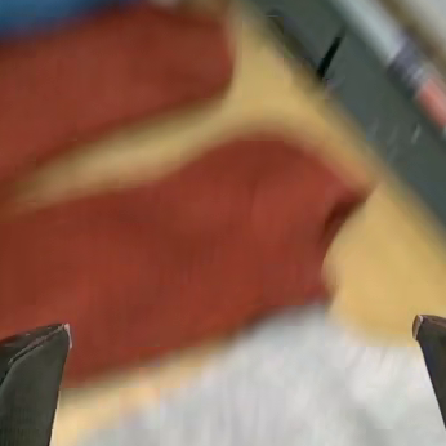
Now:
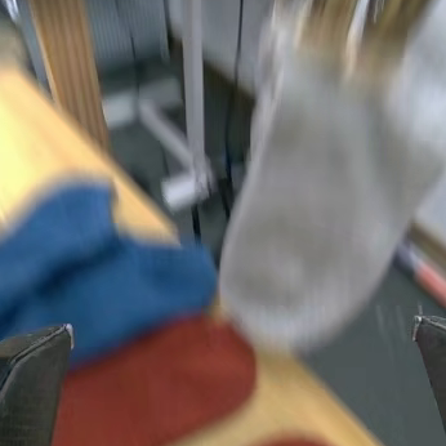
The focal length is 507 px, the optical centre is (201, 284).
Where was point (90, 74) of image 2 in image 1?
out of view
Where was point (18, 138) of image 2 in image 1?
out of view
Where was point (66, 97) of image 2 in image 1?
out of view
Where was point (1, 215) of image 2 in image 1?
out of view
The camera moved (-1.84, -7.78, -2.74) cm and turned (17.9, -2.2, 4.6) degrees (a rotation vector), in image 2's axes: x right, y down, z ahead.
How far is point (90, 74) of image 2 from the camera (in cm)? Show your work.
In image 1: out of view, so can't triangulate
Depth by eye ≈ 67.0 cm
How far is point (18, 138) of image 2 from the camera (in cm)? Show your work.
In image 1: out of view, so can't triangulate
Depth by eye ≈ 43.6 cm
